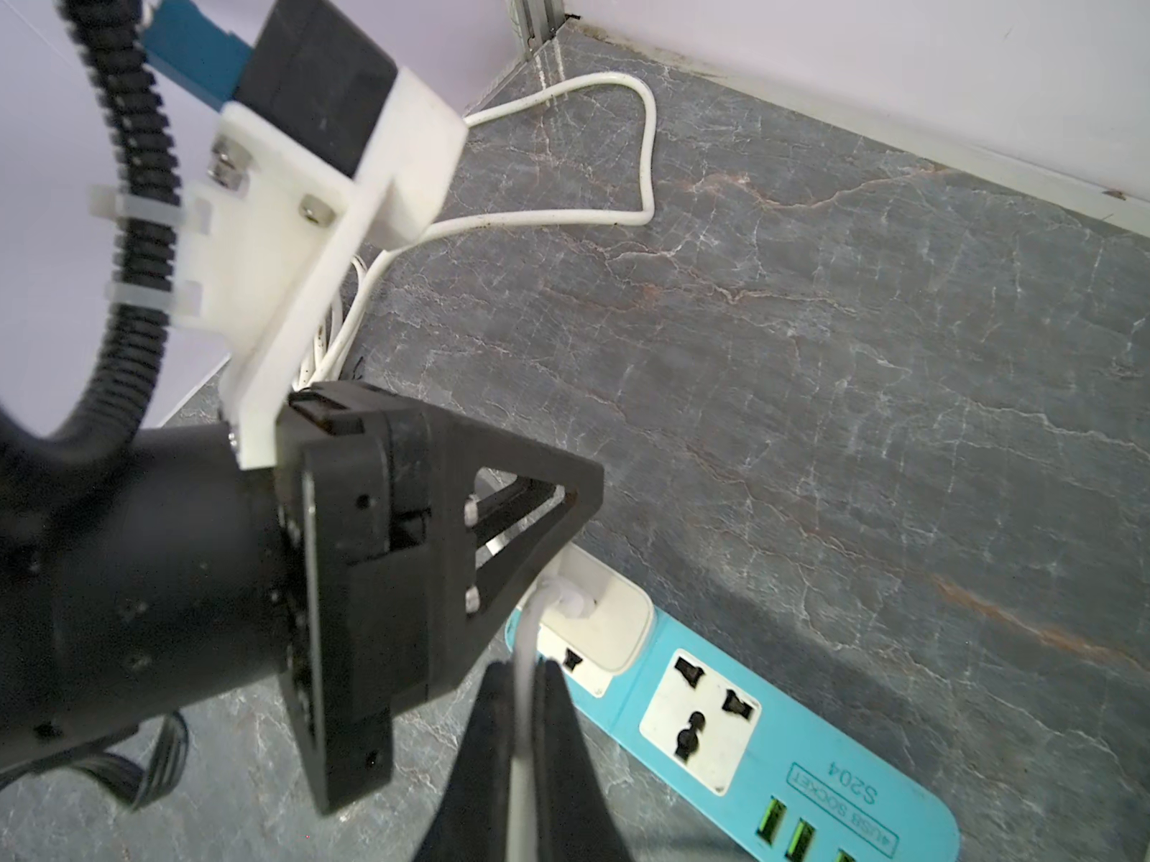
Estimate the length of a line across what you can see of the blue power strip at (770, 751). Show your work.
Physical size ≈ 4.9 cm
Opposite edges: (719, 827), (801, 706)
Apparent size = √((801 − 719)² + (827 − 706)²) = 146 px
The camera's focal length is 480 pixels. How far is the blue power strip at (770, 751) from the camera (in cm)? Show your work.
Depth = focal length × physical size / apparent size = 480 × 4.9 / 146 = 16.1 cm
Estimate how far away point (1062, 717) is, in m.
0.171
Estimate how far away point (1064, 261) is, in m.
0.224
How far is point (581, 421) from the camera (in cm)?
26.0
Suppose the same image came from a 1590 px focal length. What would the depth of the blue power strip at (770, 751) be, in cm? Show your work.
Depth = focal length × physical size / apparent size = 1590 × 4.9 / 146 = 53.4 cm
